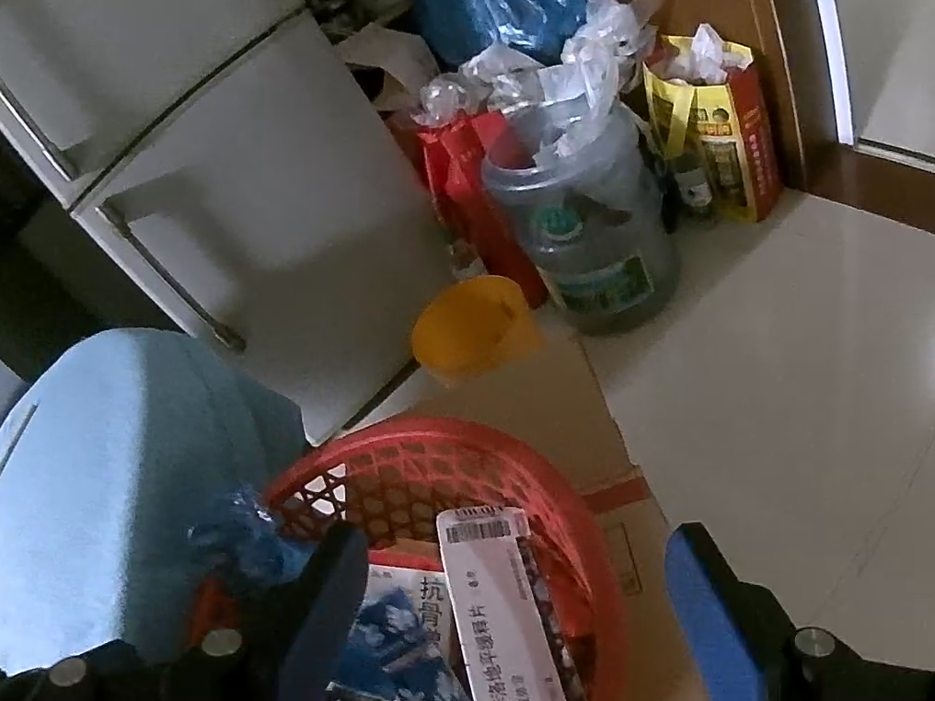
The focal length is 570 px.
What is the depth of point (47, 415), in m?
0.481
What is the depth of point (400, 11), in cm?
111.3
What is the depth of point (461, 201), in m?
1.016
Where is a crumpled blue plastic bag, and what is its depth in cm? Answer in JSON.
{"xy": [245, 542], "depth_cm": 28.0}
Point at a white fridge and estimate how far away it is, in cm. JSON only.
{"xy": [134, 100], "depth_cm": 64.2}
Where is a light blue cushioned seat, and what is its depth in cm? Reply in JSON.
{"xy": [107, 505], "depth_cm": 29.0}
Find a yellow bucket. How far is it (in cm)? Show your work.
Location: (470, 330)
Edge pixels: (411, 353), (528, 304)
Apparent size = √((528 - 411)² + (353 - 304)²) = 127 px
Real size ≈ 19.4 cm
Depth = focal length · real size / apparent size = 570 · 19.4 / 127 = 87.1 cm
